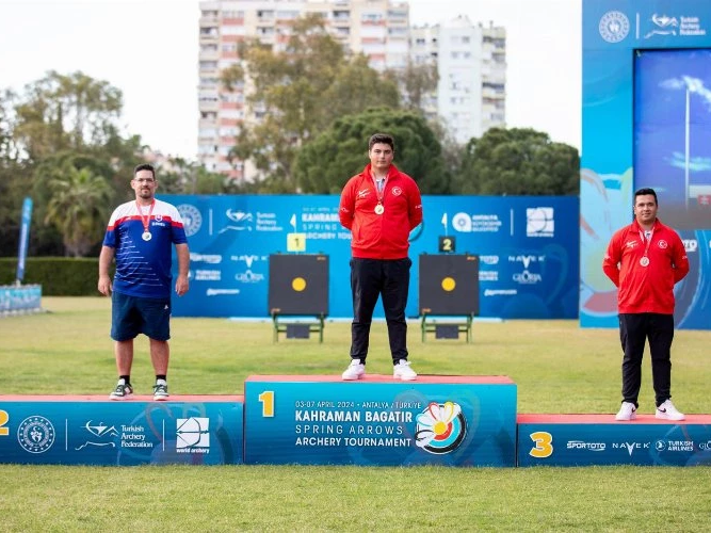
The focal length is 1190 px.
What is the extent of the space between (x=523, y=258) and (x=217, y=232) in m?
6.74

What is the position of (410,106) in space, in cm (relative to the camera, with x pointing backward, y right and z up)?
(-5934, 278, 804)

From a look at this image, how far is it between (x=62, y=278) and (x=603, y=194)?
2575 cm

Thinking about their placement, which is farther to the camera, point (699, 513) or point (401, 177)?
point (401, 177)

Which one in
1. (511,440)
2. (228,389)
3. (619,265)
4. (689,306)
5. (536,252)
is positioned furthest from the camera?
(536,252)

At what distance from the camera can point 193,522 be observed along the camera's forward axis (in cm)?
490

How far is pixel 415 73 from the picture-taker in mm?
59560

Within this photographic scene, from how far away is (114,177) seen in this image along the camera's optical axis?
61.0 meters

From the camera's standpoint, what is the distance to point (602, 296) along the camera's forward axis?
2110cm

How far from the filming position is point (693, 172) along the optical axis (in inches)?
782

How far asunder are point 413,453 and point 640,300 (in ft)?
5.03

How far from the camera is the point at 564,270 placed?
26.2 m

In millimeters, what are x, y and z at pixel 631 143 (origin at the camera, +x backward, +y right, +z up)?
(-20377, 4761, 2123)

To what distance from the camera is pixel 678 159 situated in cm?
2001

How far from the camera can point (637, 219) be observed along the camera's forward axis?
261 inches

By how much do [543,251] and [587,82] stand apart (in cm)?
584

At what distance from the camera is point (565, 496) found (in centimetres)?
548

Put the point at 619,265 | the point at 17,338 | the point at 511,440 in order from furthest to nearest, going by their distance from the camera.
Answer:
the point at 17,338 > the point at 619,265 > the point at 511,440

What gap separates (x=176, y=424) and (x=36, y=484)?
82 centimetres

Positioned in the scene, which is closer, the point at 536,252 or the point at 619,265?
the point at 619,265

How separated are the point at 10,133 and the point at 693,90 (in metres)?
46.1

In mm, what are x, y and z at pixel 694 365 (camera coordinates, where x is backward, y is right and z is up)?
(-13202, 3789, -1102)

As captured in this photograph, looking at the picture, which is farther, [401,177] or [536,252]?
[536,252]
